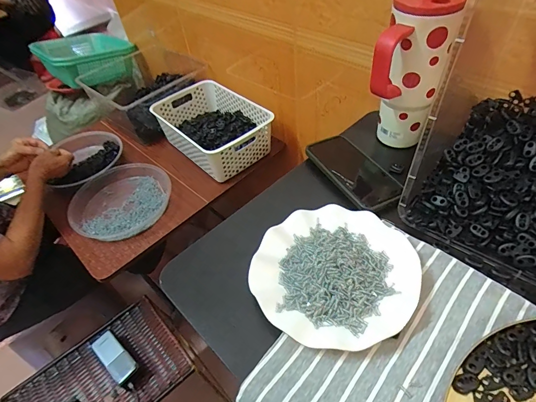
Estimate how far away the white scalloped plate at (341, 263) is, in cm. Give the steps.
Endpoints: (248, 277), (422, 277)
Actual size ≈ 20.4 cm
Apparent size = 422 - 248 = 174 px
Focal length ≈ 340 px
Distance from the camera = focal length * actual size / apparent size = 340 * 20.4 / 174 = 39.9 cm
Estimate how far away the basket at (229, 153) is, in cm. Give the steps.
Endpoints: (175, 92), (258, 160)
Actual size ≈ 28.9 cm
Apparent size = sqrt((258 - 175)^2 + (160 - 92)^2) = 107 px
Distance from the camera = focal length * actual size / apparent size = 340 * 28.9 / 107 = 91.8 cm
